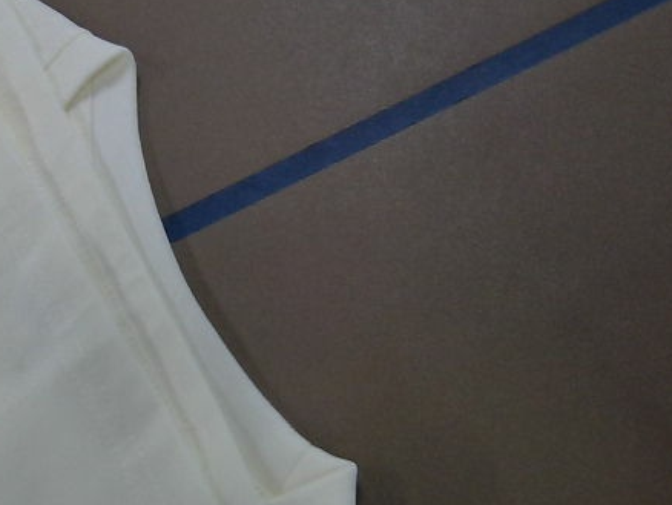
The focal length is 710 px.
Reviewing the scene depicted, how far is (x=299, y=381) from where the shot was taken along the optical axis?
20.5cm

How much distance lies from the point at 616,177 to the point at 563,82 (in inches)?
1.44

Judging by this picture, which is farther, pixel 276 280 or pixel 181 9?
pixel 181 9

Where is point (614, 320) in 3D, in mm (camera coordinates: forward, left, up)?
(198, -77, -19)

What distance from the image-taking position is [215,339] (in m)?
0.212

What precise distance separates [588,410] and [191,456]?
109 mm

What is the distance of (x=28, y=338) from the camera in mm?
218

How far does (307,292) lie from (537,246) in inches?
2.73

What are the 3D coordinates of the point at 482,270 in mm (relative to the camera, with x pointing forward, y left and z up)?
(209, -43, -5)

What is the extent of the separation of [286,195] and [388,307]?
0.051 m

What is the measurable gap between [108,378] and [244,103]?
10.2 centimetres

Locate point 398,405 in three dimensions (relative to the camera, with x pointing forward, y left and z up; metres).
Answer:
(0.198, -0.017, -0.043)

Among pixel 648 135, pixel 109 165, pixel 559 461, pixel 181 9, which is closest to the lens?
pixel 559 461

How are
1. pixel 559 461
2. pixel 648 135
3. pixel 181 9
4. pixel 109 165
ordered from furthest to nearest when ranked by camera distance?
pixel 181 9 > pixel 109 165 > pixel 648 135 > pixel 559 461

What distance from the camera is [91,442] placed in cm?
20.3

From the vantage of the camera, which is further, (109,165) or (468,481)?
(109,165)

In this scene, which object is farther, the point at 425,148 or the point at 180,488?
the point at 425,148

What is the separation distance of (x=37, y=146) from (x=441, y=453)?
0.172 m

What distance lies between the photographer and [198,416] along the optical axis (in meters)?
0.202

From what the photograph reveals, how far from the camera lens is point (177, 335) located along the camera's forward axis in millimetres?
211

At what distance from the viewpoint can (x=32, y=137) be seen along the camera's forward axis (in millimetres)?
252

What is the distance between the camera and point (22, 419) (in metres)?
0.209

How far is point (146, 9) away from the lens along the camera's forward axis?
26.8 cm
